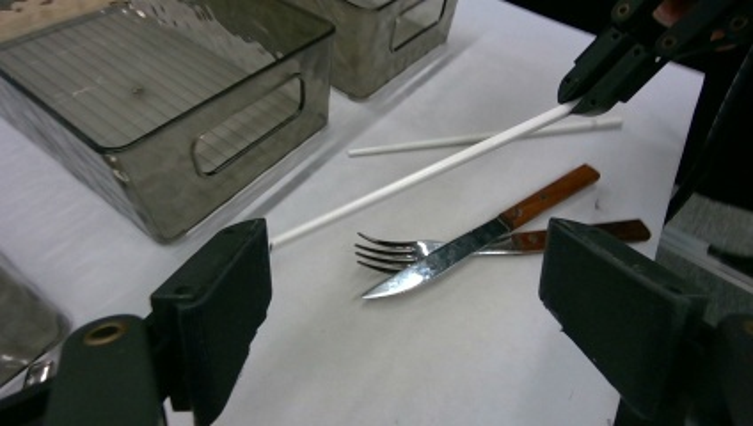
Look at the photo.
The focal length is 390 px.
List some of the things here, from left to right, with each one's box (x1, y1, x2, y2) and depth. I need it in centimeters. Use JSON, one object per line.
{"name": "gray transparent plastic bin", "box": [0, 0, 334, 241], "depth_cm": 28.3}
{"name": "gray transparent plastic bin", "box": [0, 254, 69, 399], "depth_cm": 16.5}
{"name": "gray transparent plastic bin", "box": [284, 0, 458, 99], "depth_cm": 28.2}
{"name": "fork with wooden handle", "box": [355, 218, 650, 273], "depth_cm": 23.1}
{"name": "knife with wooden handle", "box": [362, 165, 600, 298], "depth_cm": 25.1}

